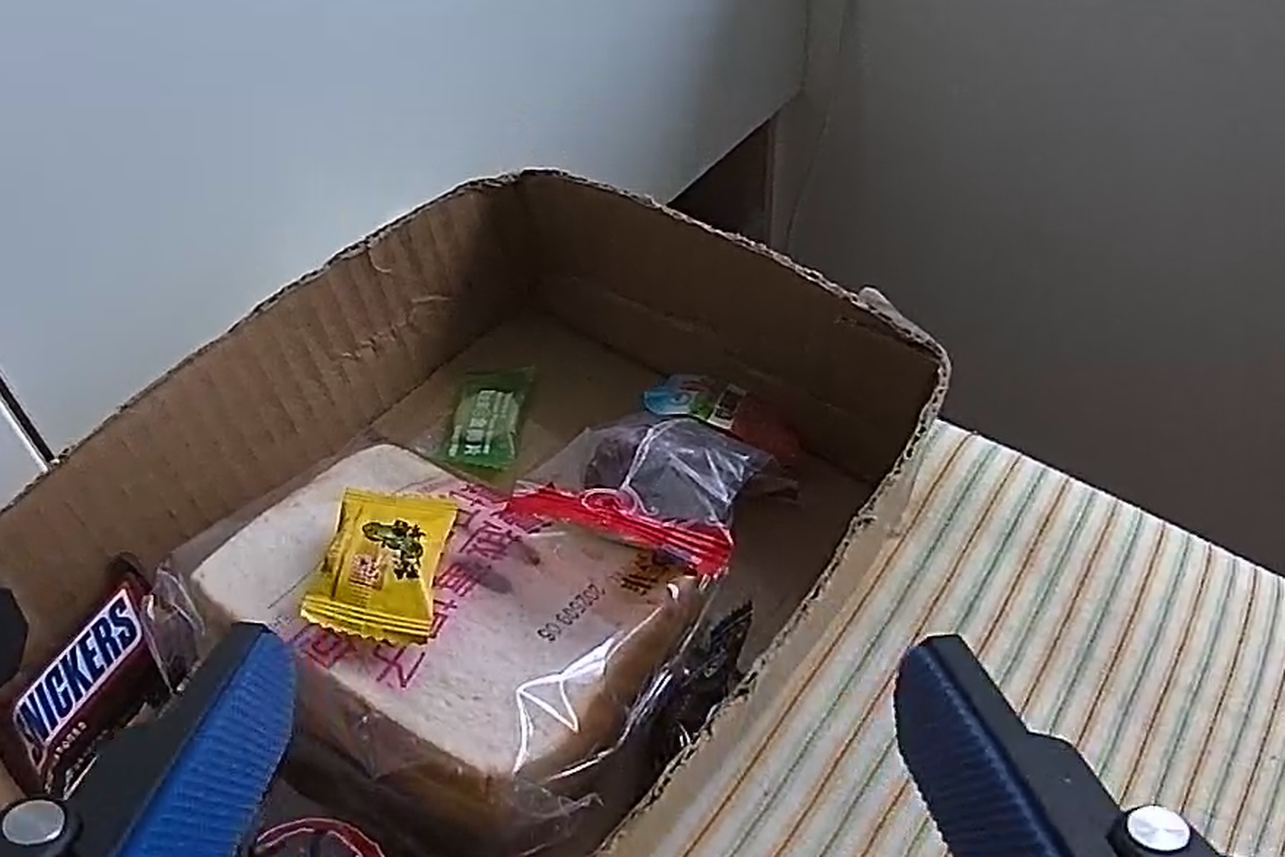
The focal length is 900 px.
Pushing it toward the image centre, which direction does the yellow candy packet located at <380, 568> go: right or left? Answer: right
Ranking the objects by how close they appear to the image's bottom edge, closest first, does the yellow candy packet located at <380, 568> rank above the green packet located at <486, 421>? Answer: yes
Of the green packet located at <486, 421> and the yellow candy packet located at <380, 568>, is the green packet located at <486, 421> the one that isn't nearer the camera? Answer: yes
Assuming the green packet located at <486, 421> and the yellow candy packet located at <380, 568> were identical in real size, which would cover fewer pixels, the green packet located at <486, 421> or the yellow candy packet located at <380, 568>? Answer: the green packet
